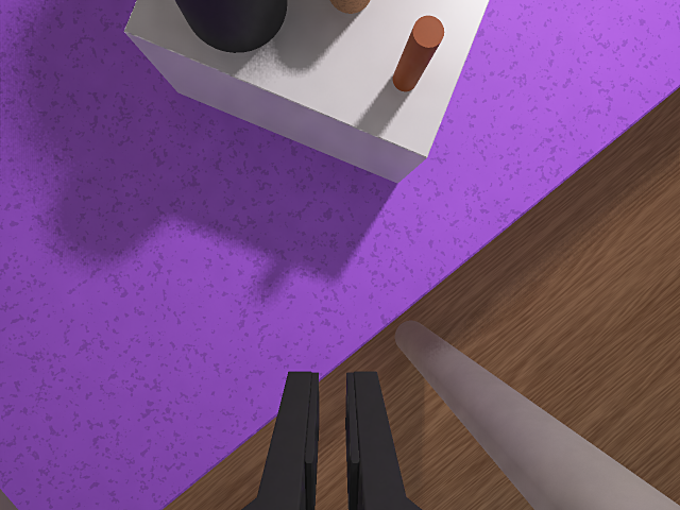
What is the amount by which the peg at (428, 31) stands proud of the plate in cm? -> 4
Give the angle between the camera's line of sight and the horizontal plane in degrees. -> 87
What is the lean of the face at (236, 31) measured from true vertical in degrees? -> 0
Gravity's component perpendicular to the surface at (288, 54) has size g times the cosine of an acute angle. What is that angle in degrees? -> 0
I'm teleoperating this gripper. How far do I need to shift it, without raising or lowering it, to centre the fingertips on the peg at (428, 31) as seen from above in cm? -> 15
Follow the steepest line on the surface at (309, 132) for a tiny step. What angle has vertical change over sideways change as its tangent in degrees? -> 90
